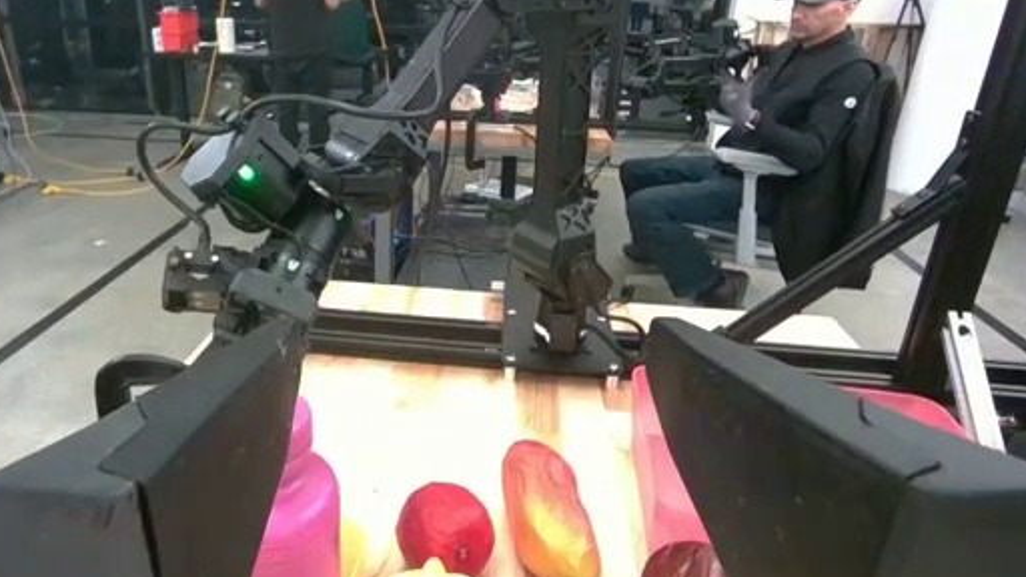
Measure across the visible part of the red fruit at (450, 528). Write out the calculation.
Real size ~ 6.3 cm
Opposite edges: (400, 521), (493, 534)
Size in pixels = sqrt((493 - 400)**2 + (534 - 521)**2) = 94 px
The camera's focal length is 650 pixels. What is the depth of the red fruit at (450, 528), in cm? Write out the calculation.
Distance from the camera = focal length * real size / size in pixels = 650 * 6.3 / 94 = 43.6 cm
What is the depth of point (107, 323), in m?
2.450
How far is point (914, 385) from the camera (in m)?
0.643
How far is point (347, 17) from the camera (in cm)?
422.0
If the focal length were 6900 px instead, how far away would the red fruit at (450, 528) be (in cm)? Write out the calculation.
Distance from the camera = focal length * real size / size in pixels = 6900 * 6.3 / 94 = 462.4 cm
